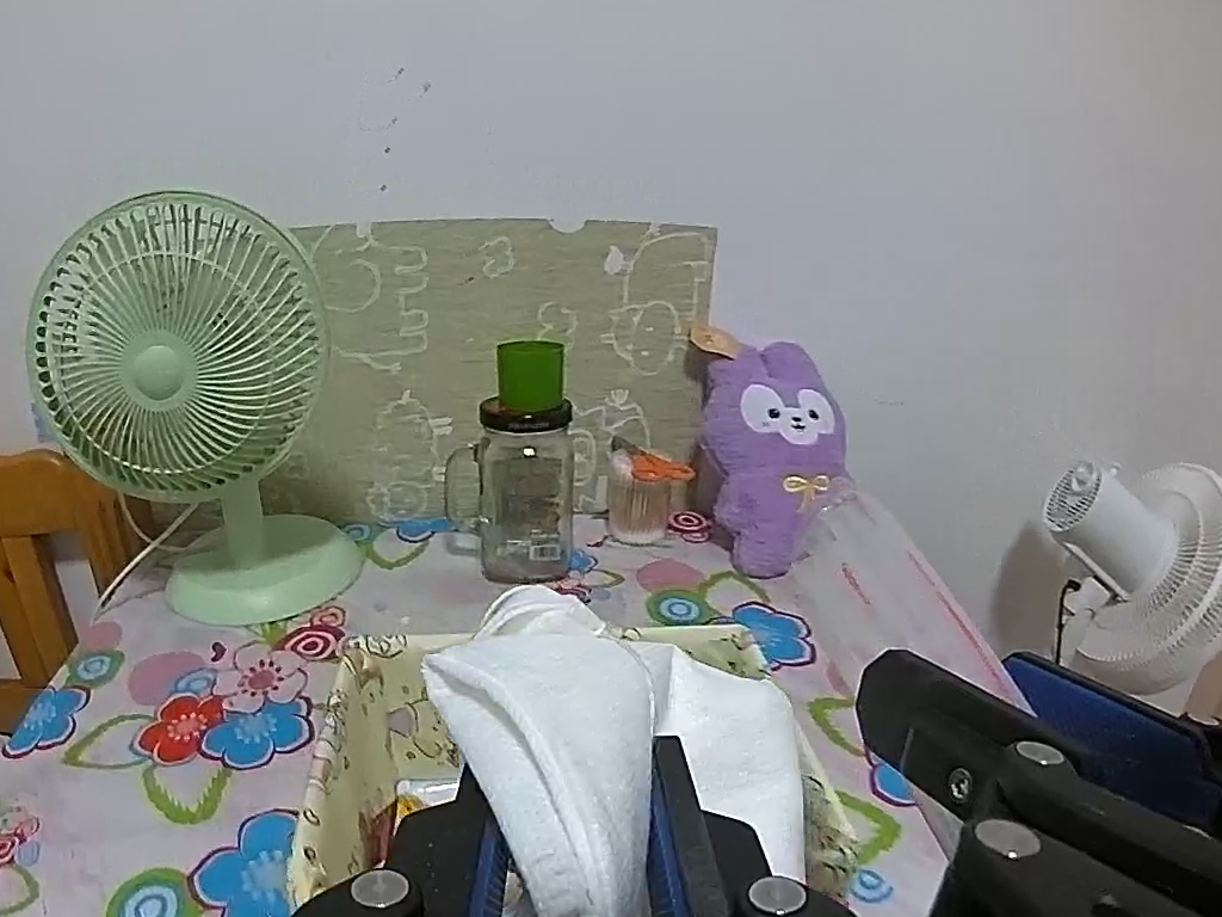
<question>If the camera may only move in a straight line, which of the green desk fan seen at (181, 408) or the purple plush bunny is the longer trip to bump?</question>
<answer>the purple plush bunny</answer>
<question>Suppose the right side of the image were blacked out. Would the part of the yellow patterned fabric box seen at (339, 779) be hidden?</question>
<answer>no</answer>
<question>To lose sight of the green desk fan seen at (181, 408) as quickly as possible by panning, which way should the camera go, left or right?</question>
<answer>right</answer>
<question>With x counting up from the image's left edge, would assigning the green desk fan seen at (181, 408)'s x to the purple plush bunny by mistake give an x that is too large or too small?</question>
<answer>too small</answer>
<question>If this photo were mirrored left-to-right, would the purple plush bunny then appear to the right of the white floor fan seen at (1160, 564)?</question>
<answer>yes</answer>
<question>If a lamp at the camera lit two equally pale objects, which would get more light, the purple plush bunny or the green desk fan seen at (181, 408)?</question>
<answer>the green desk fan</answer>
